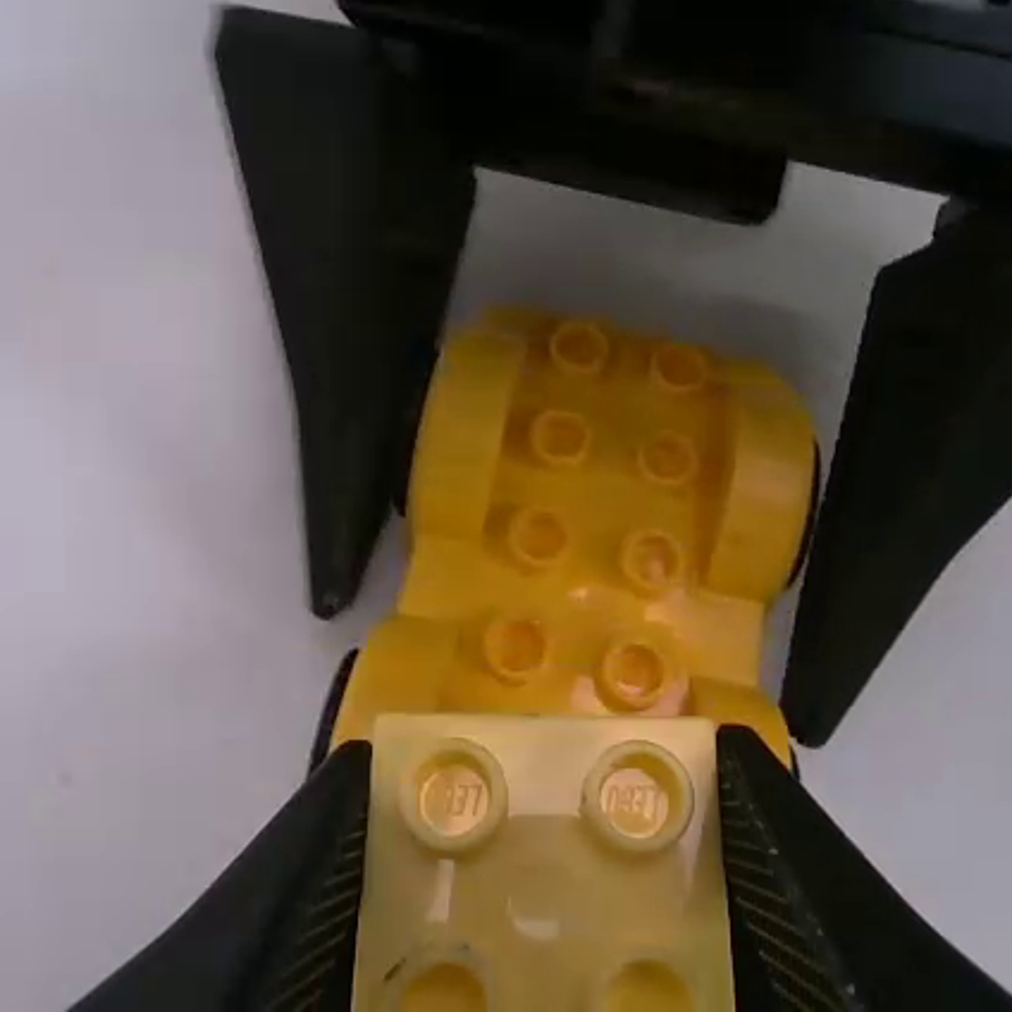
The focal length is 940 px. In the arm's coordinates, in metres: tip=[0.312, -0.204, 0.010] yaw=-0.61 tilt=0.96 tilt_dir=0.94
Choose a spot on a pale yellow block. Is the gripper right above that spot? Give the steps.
Pale yellow block: at (545, 884)
Spot straight below the gripper: (545, 786)
Error right in the image ~ 0.000 m
Error up in the image ~ -0.010 m
Image right, in the arm's axes = (cos(yaw), sin(yaw)) = (cos(-0.61), sin(-0.61)) = (0.820, -0.573)
Image up, in the arm's axes = (-sin(yaw), cos(yaw)) = (0.573, 0.820)
Move = error right * image right + error up * image up = 0.000 * (0.820, -0.573) + (-0.010) * (0.573, 0.820) = (-0.006, -0.008) m
Goal = tip + move = (0.312, -0.204) + (-0.006, -0.008) = (0.306, -0.212) m
Length of the move = sqrt((-0.006)**2 + (-0.008)**2) = 0.010 m
Lined up (within 0.02 m)? 0.010 < 0.02, so yes
